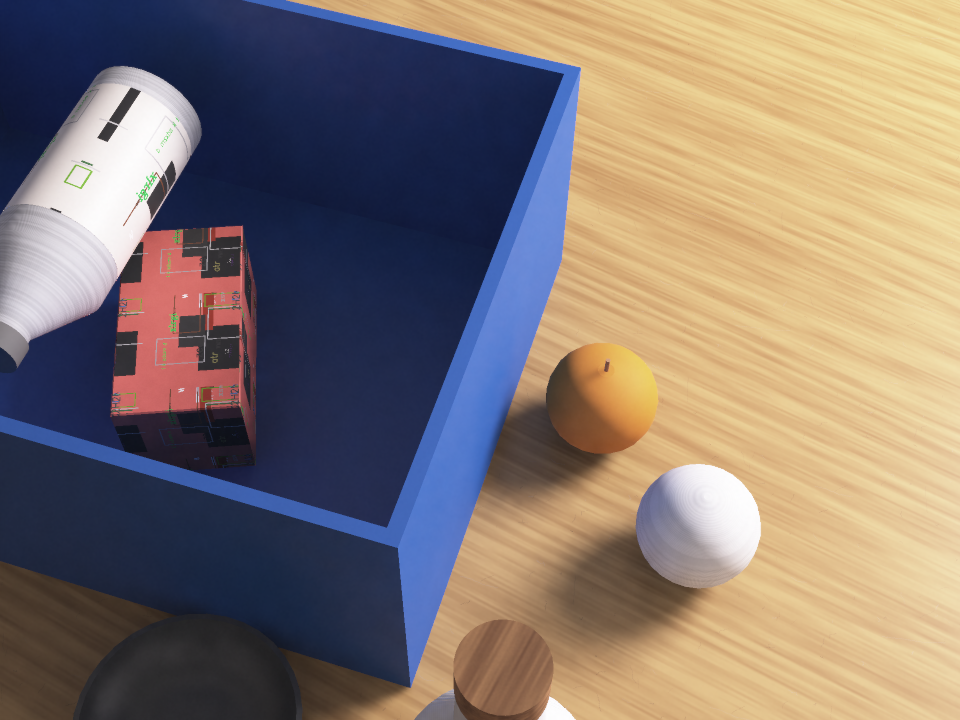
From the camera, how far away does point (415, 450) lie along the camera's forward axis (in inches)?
30.77

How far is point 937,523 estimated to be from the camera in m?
0.762

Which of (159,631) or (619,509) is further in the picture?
(619,509)

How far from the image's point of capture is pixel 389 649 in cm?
66.7

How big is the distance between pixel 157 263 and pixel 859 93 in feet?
1.669

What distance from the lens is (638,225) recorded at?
88.1cm

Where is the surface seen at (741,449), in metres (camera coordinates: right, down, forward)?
(0.154, 0.053, 0.788)

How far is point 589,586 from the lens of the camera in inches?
29.07

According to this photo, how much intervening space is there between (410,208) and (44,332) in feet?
0.823

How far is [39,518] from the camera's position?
0.668m

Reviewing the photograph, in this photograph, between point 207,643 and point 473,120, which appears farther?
point 473,120

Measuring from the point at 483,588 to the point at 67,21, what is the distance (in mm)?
423

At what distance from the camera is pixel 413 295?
84.4 centimetres

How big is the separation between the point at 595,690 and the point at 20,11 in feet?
1.735

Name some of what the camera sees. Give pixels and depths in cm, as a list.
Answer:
- ball (698, 526): 69.0 cm

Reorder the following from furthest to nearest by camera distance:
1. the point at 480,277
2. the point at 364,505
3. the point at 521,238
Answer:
the point at 480,277 → the point at 364,505 → the point at 521,238

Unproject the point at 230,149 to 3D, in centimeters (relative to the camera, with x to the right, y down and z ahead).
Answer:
(-16.2, -13.6, 86.3)

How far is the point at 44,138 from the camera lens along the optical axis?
0.914 metres
